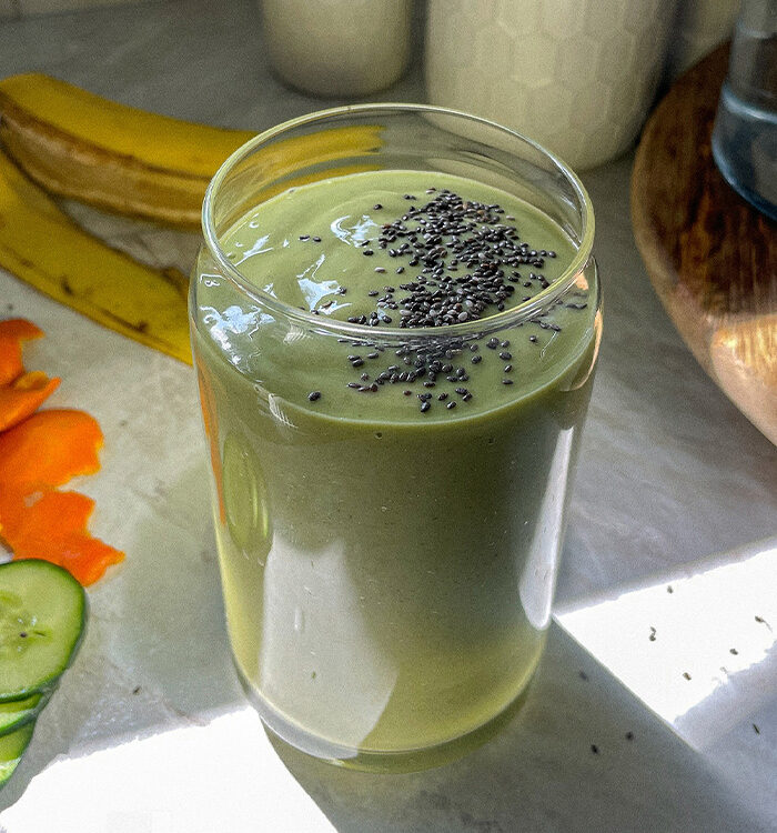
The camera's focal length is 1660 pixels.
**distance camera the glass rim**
Approximately 28.0 cm.

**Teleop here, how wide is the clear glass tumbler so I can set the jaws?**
Approximately 6.9 cm.

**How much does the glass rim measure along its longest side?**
Approximately 6.8 cm.

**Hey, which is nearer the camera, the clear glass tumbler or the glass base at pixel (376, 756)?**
The clear glass tumbler.

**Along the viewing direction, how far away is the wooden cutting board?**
Approximately 43.9 cm.

